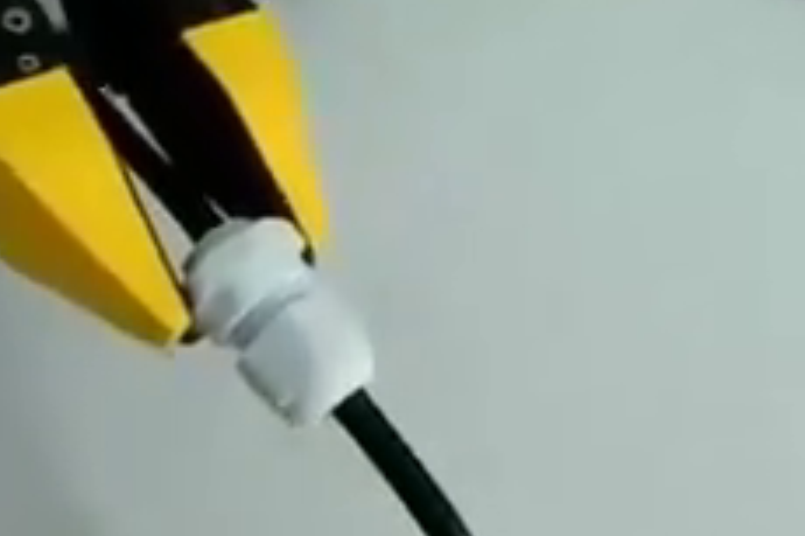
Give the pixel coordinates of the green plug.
no green plug in this image
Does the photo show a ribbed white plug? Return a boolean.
true
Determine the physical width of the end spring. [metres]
not in the image
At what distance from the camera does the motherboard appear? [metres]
no motherboard visible
